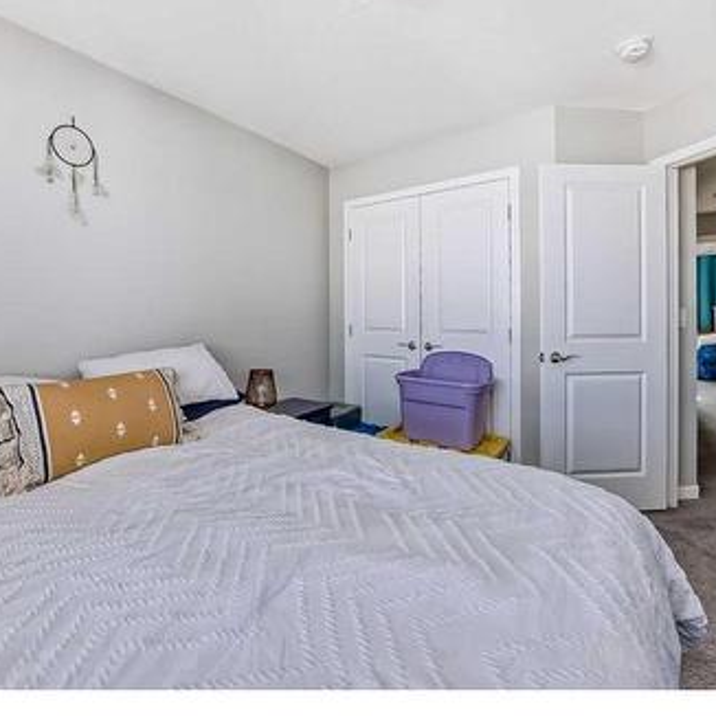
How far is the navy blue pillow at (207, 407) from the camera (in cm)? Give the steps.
Endpoints: (182, 413), (241, 399)
True size: about 27.9 cm
Apparent size = sqrt((241 - 182)^2 + (413 - 399)^2) = 61 px
Focal length: about 470 px
Distance = focal length * true size / apparent size = 470 * 27.9 / 61 = 215.0 cm
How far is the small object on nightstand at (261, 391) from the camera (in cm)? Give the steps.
Endpoints: (262, 368), (262, 409)
True size: about 23.5 cm
Apparent size = 409 - 368 = 41 px
Distance = focal length * true size / apparent size = 470 * 23.5 / 41 = 269.4 cm
